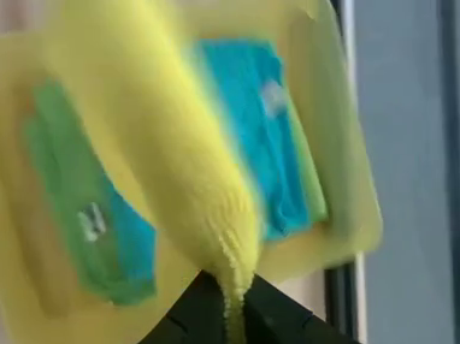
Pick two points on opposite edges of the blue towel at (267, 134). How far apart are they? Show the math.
Physical size ≈ 15.6 cm
Opposite edges: (234, 40), (302, 230)
Size in pixels = sqrt((302 - 234)^2 + (230 - 40)^2) = 202 px
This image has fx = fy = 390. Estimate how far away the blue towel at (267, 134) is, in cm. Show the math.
Distance from the camera = focal length * physical size / size in pixels = 390 * 15.6 / 202 = 30.1 cm
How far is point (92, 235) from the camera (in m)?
0.28
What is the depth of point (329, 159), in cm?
32.6
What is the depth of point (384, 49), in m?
1.43
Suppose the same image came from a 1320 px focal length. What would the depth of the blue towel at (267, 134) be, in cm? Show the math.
Distance from the camera = focal length * physical size / size in pixels = 1320 * 15.6 / 202 = 101.9 cm
